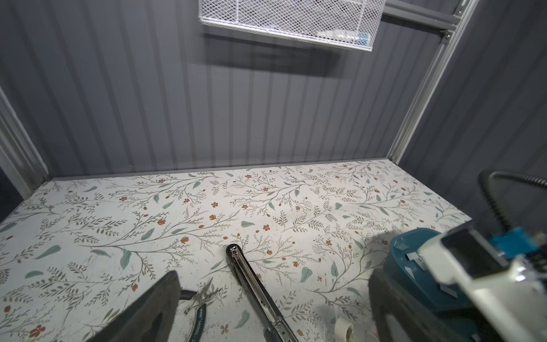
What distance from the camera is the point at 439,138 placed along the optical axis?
0.694 m

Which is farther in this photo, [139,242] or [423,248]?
[139,242]

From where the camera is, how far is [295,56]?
538mm

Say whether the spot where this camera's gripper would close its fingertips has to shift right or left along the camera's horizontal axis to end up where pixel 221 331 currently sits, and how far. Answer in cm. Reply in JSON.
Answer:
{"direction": "left", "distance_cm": 7.6}

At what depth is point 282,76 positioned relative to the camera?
1.826ft

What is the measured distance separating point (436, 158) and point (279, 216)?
64.8cm

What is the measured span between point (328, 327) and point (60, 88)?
0.705 meters

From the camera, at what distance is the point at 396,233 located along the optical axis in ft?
1.560

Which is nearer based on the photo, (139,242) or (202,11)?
(202,11)

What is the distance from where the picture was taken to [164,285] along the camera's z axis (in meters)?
0.083

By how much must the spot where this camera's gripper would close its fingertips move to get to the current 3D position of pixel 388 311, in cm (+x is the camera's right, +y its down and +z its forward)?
(4.8, 0.3, -1.5)

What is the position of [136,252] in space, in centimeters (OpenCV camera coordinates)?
(-25.6, 14.2, 35.7)

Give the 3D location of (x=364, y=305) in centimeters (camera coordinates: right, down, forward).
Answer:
(15.7, 21.8, 33.1)

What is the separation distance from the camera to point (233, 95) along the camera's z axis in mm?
545

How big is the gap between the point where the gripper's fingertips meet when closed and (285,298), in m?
0.277

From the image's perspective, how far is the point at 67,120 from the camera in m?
0.462

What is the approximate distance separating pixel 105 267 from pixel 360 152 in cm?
84.4

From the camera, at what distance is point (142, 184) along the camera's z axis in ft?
1.658

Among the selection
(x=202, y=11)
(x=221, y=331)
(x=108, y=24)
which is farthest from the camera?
(x=108, y=24)

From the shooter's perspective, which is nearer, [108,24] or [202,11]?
[202,11]

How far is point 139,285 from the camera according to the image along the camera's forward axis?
0.314 metres

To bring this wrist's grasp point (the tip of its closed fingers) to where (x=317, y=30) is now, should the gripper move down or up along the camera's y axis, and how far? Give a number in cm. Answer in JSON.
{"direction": "up", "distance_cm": 33.3}

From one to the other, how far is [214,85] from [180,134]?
0.166 meters

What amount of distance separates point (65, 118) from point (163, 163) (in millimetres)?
229

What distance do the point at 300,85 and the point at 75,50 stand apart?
533 mm

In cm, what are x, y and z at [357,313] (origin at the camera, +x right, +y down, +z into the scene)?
(13.9, 22.3, 32.0)

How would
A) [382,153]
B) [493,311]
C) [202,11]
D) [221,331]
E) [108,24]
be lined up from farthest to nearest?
[382,153]
[108,24]
[202,11]
[221,331]
[493,311]
